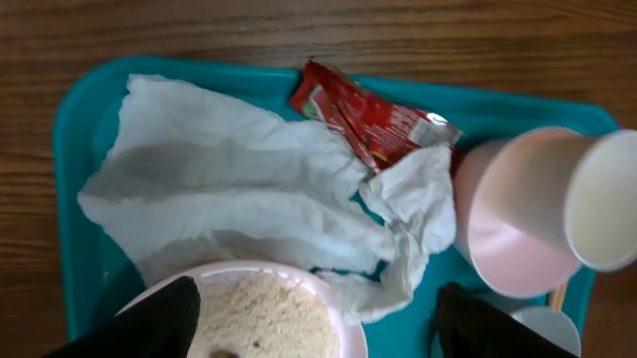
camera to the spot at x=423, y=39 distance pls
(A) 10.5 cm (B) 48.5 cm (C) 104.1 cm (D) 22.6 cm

(D) 22.6 cm

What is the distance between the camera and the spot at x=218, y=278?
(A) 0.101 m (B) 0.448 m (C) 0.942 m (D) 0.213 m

(D) 0.213 m

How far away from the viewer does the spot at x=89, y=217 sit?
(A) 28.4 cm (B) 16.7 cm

(B) 16.7 cm

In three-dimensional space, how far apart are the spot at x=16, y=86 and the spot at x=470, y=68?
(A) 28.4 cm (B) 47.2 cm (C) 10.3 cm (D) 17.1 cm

(A) 28.4 cm

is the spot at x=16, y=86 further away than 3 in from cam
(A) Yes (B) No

(A) Yes

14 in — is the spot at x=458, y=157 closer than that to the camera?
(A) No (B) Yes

(B) Yes

